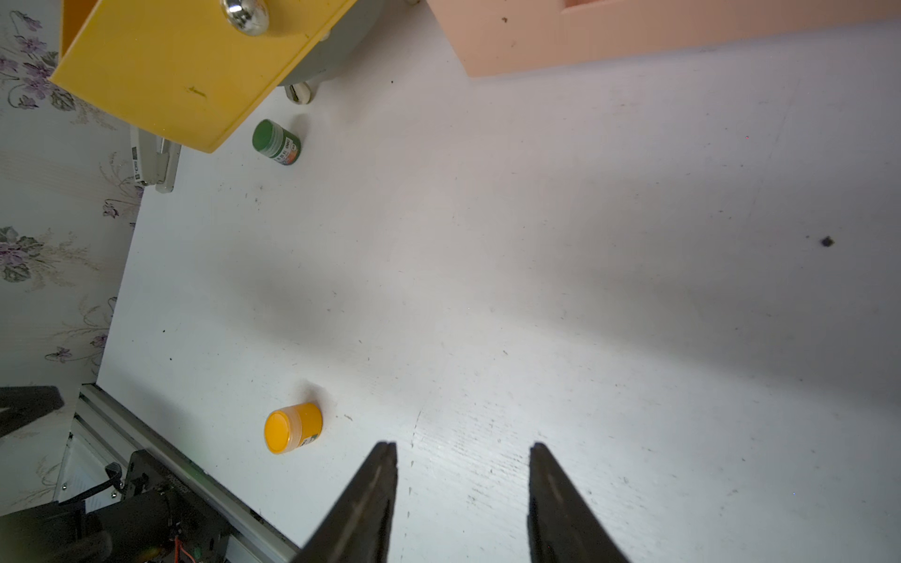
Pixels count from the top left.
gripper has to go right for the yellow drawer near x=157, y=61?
No.
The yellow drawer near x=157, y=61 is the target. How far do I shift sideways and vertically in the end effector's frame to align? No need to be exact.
Left 18 centimeters; up 11 centimeters.
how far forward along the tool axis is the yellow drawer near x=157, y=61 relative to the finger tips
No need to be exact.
17 centimeters.
